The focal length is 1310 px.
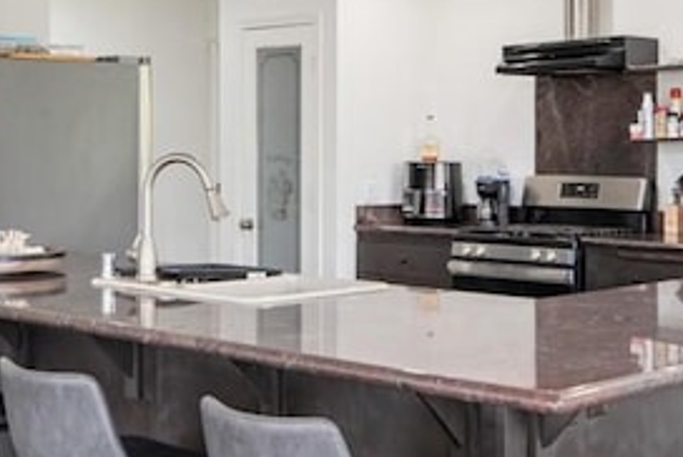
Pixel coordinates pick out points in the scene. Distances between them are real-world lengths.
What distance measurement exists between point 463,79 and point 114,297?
393 centimetres

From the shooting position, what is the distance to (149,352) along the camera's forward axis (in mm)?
3552

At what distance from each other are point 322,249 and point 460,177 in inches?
34.0

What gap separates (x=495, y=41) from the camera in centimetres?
706

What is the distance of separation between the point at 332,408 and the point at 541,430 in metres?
0.58

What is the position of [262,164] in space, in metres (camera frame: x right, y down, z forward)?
(-0.44, -0.36, 7.39)

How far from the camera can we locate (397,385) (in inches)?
92.9

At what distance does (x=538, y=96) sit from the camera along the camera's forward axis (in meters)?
6.86

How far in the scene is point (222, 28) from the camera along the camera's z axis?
7483 mm

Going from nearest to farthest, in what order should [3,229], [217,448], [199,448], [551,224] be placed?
[217,448] < [199,448] < [3,229] < [551,224]

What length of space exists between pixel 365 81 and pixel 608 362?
467 cm

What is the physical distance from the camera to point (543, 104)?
6.84 metres

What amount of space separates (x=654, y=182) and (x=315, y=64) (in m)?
1.89

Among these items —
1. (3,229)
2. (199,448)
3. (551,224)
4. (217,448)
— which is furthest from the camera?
(551,224)

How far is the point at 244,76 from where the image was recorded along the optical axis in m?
7.39

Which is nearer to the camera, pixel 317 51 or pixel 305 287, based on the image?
pixel 305 287

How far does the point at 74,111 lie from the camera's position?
5823 millimetres

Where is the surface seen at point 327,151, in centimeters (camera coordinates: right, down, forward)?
(-7, -40, 694)

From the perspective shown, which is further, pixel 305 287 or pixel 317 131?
pixel 317 131

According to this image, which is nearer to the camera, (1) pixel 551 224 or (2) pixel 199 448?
(2) pixel 199 448

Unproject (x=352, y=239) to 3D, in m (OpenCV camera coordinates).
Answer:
(0.06, 0.06, 7.01)

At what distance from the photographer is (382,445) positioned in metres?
2.95

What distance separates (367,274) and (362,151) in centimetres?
66
